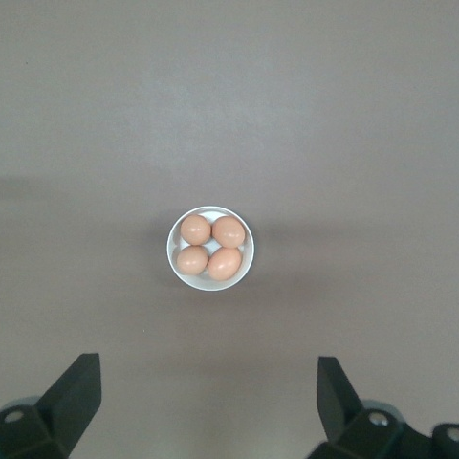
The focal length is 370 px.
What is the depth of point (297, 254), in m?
0.558
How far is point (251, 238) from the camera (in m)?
0.513
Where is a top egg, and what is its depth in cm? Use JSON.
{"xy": [194, 227], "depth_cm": 49.9}
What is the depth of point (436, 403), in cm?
60.5
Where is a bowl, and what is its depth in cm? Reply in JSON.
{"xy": [211, 212], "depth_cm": 53.3}
